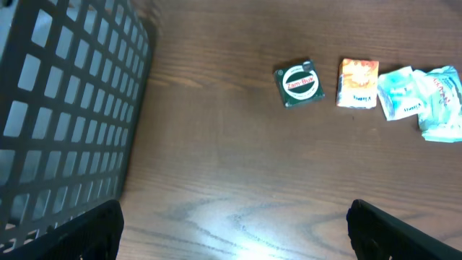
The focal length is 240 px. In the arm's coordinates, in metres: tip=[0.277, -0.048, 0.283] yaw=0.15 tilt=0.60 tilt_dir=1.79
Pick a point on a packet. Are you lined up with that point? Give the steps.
Packet: at (401, 97)
Going straight down, the gripper lands at: (239, 177)
Error right in the picture ≈ 0.245 m
Error up in the picture ≈ 0.122 m
Picture right, in the arm's axes = (cos(yaw), sin(yaw)) = (cos(0.15), sin(0.15)) = (0.989, 0.149)
Picture up, in the arm's axes = (-sin(yaw), cos(yaw)) = (-0.149, 0.989)
Move = error right × picture right + error up × picture up = 0.245 × (0.989, 0.149) + 0.122 × (-0.149, 0.989) = (0.224, 0.157) m
Target = tip + move = (0.277, -0.048) + (0.224, 0.157) = (0.501, 0.109) m
Length of the move = √(0.224² + 0.157²) = 0.274 m
Lined up (within 0.02 m)? 0.274 ≥ 0.02, so no
